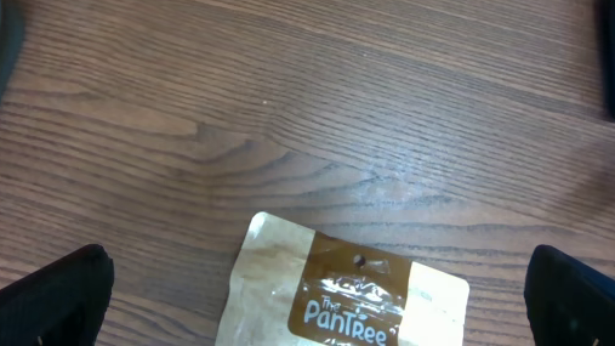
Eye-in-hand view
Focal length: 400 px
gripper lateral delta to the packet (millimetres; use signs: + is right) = 8
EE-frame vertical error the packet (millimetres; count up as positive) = -130
